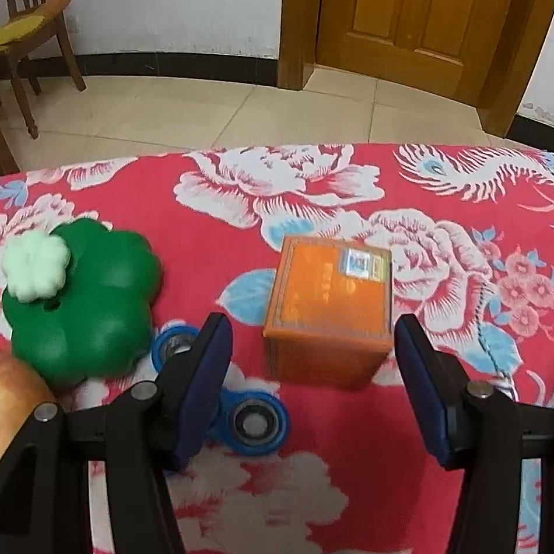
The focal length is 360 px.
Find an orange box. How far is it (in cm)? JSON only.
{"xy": [326, 328], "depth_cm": 11.5}
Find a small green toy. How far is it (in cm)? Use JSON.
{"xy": [93, 328], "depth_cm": 12.9}
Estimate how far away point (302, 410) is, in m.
0.140
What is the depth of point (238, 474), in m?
0.119
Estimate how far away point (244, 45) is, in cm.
129.2
